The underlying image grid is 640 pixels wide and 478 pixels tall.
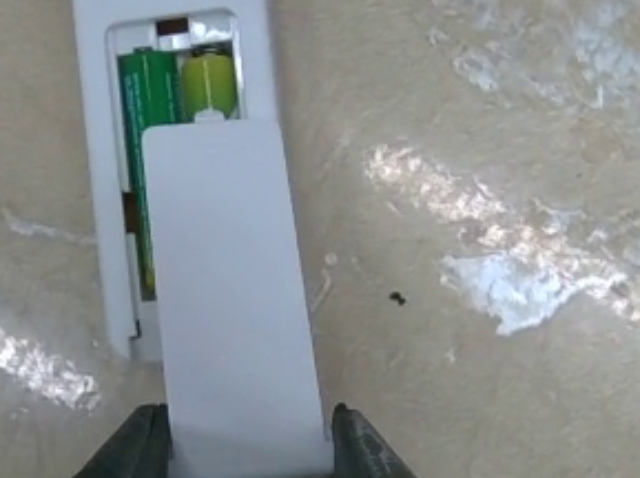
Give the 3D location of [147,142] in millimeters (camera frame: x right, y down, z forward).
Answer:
(-29, -16, 144)

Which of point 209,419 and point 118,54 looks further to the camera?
point 118,54

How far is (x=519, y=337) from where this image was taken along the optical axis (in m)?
0.174

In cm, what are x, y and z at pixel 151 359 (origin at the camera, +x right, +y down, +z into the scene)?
(-3.0, 2.2, 15.4)

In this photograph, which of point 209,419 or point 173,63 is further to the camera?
point 173,63

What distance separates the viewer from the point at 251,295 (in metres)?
0.141

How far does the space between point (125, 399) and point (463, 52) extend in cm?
9.7

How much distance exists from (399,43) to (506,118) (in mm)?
26

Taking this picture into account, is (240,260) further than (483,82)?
No

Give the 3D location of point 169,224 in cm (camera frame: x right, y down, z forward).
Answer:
(-2.5, -0.2, 14.1)

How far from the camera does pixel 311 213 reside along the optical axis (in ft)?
0.578

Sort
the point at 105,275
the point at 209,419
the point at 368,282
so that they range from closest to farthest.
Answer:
the point at 209,419
the point at 105,275
the point at 368,282

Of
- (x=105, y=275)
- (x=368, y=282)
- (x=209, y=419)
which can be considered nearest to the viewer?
(x=209, y=419)

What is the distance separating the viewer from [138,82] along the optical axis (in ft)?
0.517

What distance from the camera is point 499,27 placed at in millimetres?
179

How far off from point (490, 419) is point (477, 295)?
0.025 meters

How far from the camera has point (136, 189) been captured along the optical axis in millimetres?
156

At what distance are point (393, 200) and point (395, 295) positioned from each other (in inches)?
0.74

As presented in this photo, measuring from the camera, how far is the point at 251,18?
158mm

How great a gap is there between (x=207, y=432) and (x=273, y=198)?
1.57 inches

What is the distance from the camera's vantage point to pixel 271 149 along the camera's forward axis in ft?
0.481

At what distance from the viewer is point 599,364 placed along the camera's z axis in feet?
0.569
